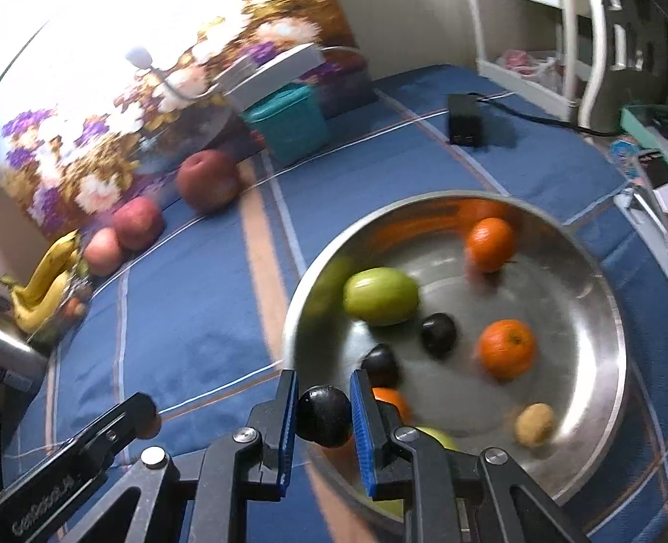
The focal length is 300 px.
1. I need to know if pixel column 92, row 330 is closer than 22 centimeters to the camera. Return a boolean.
false
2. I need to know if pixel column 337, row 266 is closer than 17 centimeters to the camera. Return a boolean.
false
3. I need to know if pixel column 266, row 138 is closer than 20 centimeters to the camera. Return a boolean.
false
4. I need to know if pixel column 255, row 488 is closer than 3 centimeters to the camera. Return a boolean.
false
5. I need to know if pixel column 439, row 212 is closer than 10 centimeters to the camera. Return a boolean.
false
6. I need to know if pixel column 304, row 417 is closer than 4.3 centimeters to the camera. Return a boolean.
false
